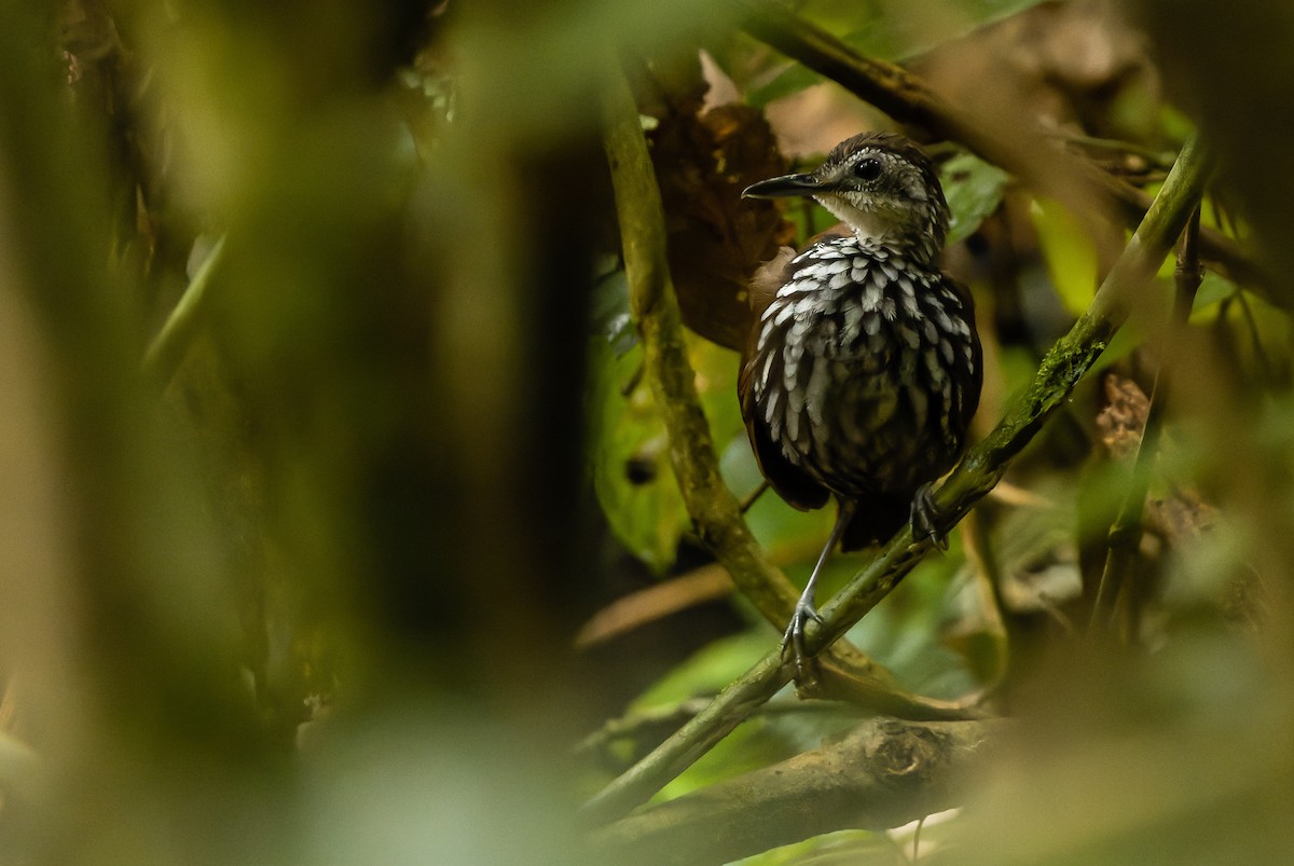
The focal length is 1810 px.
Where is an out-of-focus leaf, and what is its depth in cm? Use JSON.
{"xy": [716, 210], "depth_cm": 44.1}
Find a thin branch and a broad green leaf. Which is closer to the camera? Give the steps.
Thin branch: at (947, 497), depth ≈ 39.1 cm
Broad green leaf: at (633, 458), depth ≈ 52.8 cm
Compare the depths: 39.1 < 52.8
Answer: thin branch
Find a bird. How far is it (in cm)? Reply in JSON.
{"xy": [862, 354], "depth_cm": 43.1}
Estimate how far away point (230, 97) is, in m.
0.28
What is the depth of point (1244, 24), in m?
0.24
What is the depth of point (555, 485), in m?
0.29
